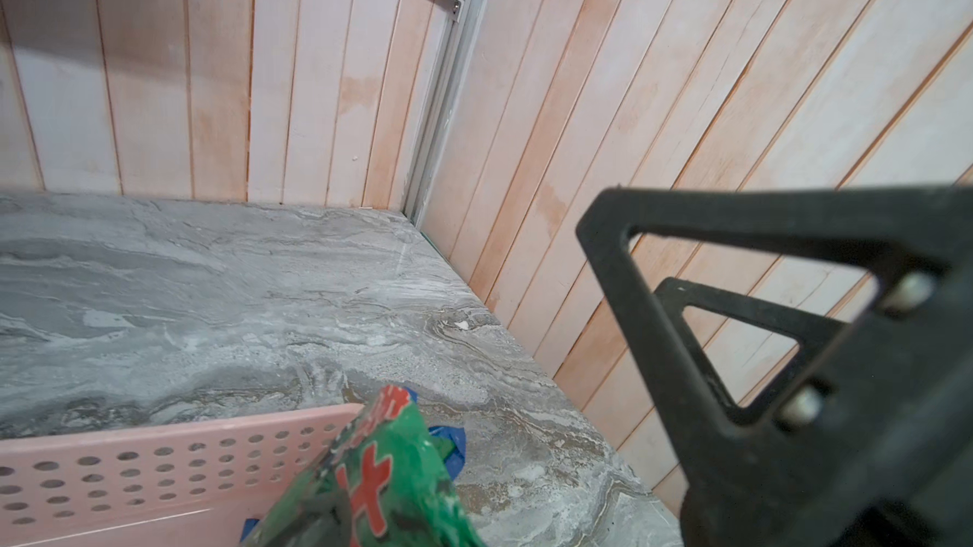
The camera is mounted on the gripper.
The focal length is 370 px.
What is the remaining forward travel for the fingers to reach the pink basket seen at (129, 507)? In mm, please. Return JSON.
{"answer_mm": 78}
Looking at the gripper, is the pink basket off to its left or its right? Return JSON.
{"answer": "left"}
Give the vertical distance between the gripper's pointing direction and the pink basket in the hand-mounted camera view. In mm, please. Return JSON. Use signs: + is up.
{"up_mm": -114}
